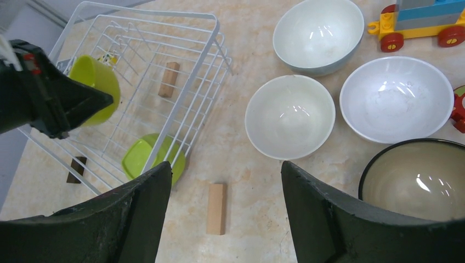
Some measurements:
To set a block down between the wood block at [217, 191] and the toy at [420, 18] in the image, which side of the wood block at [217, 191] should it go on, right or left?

right

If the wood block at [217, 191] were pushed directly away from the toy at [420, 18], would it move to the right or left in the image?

left

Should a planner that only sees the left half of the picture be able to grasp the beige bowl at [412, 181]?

no

